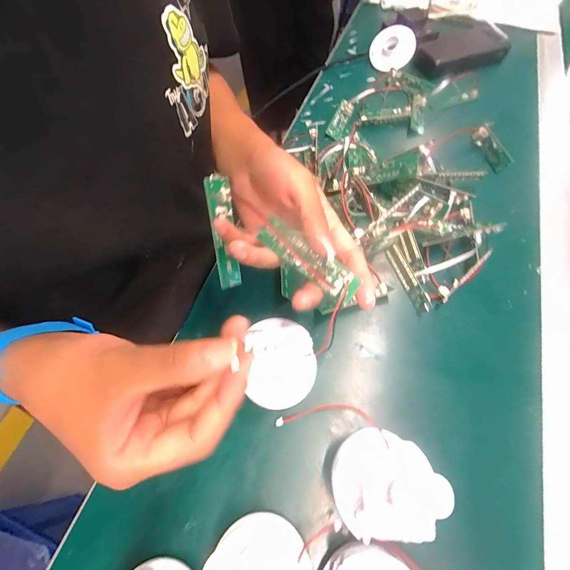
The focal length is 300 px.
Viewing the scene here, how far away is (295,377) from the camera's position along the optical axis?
0.863ft

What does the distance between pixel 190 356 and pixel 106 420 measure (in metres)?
0.05

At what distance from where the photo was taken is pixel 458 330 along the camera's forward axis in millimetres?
303

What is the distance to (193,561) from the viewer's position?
8.64 inches

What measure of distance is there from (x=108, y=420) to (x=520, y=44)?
0.72 m

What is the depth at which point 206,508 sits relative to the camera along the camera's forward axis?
23.9cm

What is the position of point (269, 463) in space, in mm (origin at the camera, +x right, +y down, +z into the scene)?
(-13, 152, 256)

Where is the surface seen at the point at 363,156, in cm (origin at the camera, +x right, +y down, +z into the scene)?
(10.5, -17.2, 40.0)

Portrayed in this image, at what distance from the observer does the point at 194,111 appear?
232 millimetres

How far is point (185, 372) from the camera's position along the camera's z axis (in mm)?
140

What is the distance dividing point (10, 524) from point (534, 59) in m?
1.25

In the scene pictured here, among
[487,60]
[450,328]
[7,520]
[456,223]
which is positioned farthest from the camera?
[7,520]

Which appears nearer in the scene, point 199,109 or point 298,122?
point 199,109

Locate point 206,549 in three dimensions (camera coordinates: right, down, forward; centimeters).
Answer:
(-5.9, 19.8, 22.4)

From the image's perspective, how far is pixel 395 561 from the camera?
7.62 inches

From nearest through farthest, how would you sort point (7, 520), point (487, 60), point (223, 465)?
point (223, 465)
point (487, 60)
point (7, 520)

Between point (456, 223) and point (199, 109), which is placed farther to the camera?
point (456, 223)

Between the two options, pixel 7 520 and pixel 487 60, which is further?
pixel 7 520

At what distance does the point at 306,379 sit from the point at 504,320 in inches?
8.32

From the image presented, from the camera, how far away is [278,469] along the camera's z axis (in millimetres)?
254

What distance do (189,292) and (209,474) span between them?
0.551 feet

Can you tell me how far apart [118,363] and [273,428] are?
6.64 inches

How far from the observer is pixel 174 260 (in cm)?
29.3
